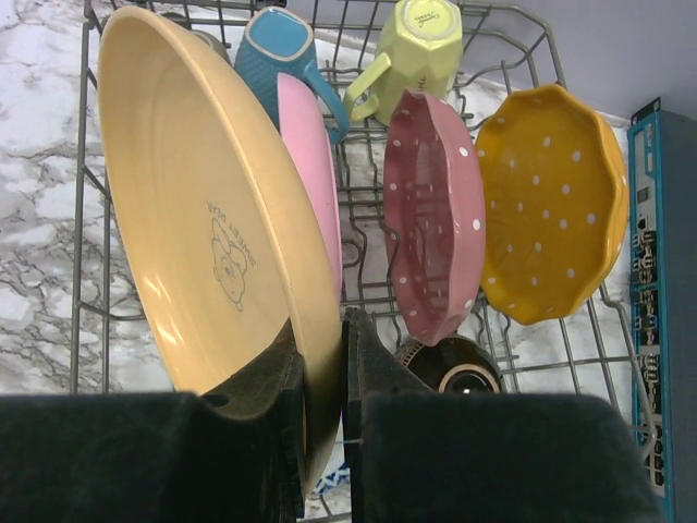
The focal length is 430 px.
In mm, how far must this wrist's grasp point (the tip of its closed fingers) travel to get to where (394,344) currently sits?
275

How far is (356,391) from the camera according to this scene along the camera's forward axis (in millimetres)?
81

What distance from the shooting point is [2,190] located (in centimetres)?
38.4

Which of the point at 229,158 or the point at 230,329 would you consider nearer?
the point at 229,158

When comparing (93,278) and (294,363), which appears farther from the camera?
(93,278)

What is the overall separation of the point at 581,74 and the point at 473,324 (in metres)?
0.318

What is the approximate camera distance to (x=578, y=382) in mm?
430

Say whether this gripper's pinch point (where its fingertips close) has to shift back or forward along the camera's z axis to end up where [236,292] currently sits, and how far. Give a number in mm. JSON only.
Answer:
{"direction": "forward", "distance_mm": 45}

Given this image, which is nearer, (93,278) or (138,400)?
(138,400)

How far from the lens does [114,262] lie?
15.25 inches

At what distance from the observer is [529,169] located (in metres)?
0.367

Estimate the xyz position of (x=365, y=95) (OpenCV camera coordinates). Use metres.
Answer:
(0.015, -0.185, 0.466)

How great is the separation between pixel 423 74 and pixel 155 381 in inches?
14.09

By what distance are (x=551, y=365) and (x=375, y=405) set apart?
0.428 m

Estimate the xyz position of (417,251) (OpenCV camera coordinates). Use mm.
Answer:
(57, -12, 374)

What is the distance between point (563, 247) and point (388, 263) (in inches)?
6.46

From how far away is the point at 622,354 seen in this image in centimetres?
45.7

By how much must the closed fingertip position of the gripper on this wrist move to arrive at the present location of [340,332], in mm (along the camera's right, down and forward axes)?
(3, -2, -36)

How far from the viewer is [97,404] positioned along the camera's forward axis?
0.112 feet

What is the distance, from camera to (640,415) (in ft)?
1.419

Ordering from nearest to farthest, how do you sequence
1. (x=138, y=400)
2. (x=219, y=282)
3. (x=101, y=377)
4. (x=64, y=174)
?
(x=138, y=400), (x=219, y=282), (x=101, y=377), (x=64, y=174)

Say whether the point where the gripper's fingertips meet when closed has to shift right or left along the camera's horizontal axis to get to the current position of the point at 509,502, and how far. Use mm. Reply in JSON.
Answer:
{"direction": "right", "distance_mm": 17}

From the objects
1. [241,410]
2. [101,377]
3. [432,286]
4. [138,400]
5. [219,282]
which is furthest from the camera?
[101,377]

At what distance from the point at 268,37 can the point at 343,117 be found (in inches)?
3.56

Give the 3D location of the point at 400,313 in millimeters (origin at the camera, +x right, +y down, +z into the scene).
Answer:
(47, 47, 415)

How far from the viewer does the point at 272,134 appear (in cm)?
10.7

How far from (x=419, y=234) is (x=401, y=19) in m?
0.184
